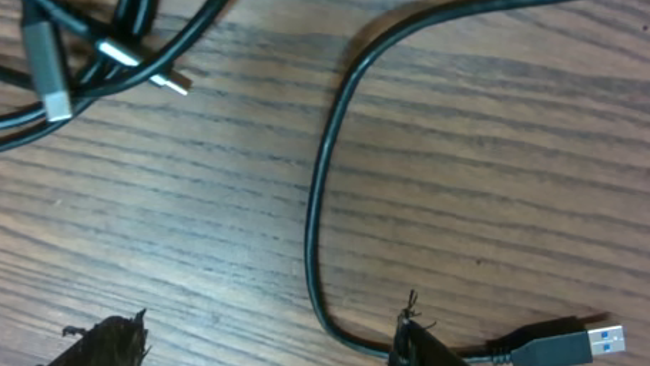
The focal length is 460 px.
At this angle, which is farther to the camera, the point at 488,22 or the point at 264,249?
the point at 264,249

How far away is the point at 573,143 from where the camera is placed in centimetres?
16.1

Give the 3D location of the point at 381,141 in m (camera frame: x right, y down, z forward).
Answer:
(0.018, -0.014, 0.159)

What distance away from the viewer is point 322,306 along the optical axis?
18.6cm

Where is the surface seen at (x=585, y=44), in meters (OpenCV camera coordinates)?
(0.078, -0.042, 0.148)

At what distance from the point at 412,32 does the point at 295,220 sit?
0.076 m

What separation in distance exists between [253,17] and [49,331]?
0.163 metres

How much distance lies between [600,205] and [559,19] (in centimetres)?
6.8

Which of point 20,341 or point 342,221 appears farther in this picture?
point 20,341

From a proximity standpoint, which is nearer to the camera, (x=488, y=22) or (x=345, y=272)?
(x=488, y=22)

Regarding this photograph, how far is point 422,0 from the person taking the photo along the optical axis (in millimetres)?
140

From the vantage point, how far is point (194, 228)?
0.172 m

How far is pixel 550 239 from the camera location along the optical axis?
177 mm

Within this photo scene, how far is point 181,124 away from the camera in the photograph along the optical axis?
154mm

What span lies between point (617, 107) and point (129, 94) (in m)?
0.158

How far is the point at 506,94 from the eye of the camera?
0.154 metres

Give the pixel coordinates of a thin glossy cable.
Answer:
[314, 204]

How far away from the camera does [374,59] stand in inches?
5.69
